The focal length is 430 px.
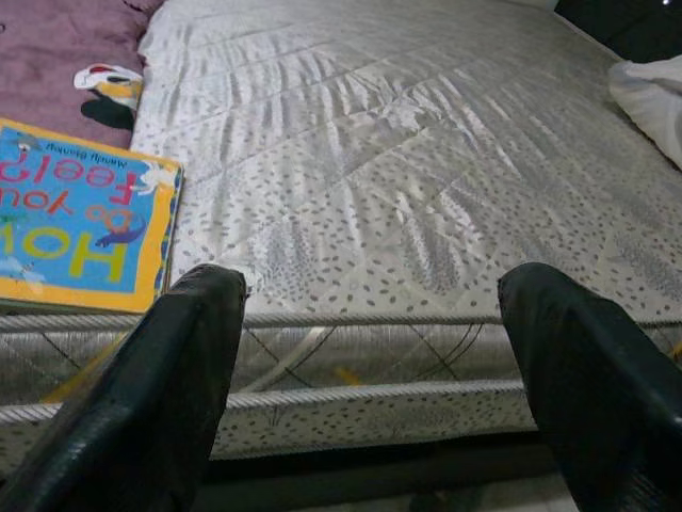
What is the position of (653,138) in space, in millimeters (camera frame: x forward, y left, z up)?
(831, -596, 219)

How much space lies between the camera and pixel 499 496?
0.710 metres

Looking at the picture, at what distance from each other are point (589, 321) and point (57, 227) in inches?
15.17

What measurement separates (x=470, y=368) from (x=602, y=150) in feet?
1.831

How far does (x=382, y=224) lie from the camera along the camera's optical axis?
47.2 cm

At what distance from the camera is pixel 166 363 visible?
61 millimetres

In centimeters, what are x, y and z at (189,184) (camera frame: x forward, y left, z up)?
(45.3, 16.0, 7.1)

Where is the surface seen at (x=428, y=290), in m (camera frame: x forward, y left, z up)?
(0.419, -0.083, -0.037)

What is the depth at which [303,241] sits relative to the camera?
0.428 metres

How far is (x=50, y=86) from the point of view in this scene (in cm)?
47.8

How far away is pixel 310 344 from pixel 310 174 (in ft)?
0.735

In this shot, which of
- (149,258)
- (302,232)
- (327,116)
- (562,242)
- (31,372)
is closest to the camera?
(31,372)

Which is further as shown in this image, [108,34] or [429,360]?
[108,34]

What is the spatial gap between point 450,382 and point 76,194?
37.5cm

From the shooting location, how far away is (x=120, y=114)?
1.586 ft

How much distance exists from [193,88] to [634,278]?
23.96 inches

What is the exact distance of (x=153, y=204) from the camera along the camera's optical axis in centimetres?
40.0

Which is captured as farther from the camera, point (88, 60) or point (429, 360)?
point (88, 60)

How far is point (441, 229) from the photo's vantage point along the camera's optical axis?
489 millimetres

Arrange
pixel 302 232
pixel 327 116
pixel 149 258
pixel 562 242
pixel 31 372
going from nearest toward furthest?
pixel 31 372 < pixel 149 258 < pixel 302 232 < pixel 562 242 < pixel 327 116

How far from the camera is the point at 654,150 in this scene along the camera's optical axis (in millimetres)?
812

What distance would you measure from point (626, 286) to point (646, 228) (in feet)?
0.512

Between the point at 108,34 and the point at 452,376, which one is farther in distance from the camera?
the point at 108,34
